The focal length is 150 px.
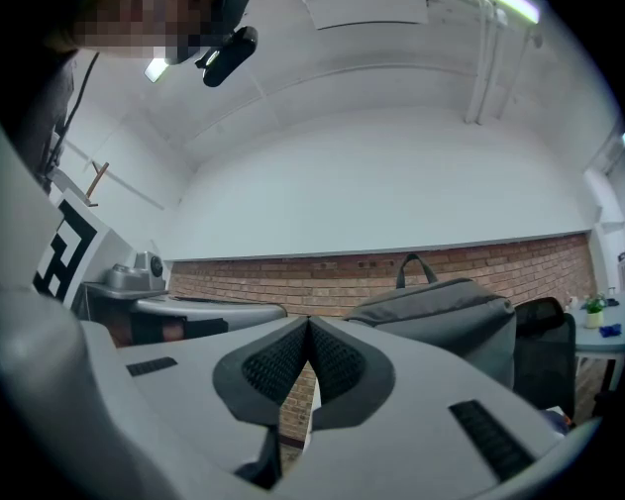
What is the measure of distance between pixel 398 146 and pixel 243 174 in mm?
1516

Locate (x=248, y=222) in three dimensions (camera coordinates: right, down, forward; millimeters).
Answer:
(-532, -228, 1173)

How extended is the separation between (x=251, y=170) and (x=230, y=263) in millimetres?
970

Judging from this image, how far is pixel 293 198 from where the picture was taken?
3.623 ft

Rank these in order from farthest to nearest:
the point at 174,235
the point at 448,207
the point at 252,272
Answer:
the point at 174,235
the point at 252,272
the point at 448,207

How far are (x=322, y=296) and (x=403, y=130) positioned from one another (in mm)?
1590

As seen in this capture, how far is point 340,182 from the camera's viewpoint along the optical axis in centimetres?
102.8

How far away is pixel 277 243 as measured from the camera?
1.029m

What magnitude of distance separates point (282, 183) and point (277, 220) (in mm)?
355

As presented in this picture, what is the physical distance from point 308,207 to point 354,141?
770mm

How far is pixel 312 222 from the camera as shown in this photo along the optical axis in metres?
0.996

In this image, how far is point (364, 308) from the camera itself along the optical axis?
0.246 metres

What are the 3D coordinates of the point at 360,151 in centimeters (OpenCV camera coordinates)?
(39.0, -80.1, 106.6)

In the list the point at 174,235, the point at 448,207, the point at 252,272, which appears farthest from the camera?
the point at 174,235

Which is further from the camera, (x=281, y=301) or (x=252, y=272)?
(x=252, y=272)

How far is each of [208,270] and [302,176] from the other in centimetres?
126.5

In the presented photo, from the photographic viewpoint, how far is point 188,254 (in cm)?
132.2

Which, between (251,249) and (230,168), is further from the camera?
(230,168)

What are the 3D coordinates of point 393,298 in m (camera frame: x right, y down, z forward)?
(0.136, 0.082, 0.230)

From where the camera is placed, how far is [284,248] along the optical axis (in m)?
1.001

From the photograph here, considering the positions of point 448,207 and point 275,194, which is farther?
point 275,194

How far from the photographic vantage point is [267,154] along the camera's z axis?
4.593 ft

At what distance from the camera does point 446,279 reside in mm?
737
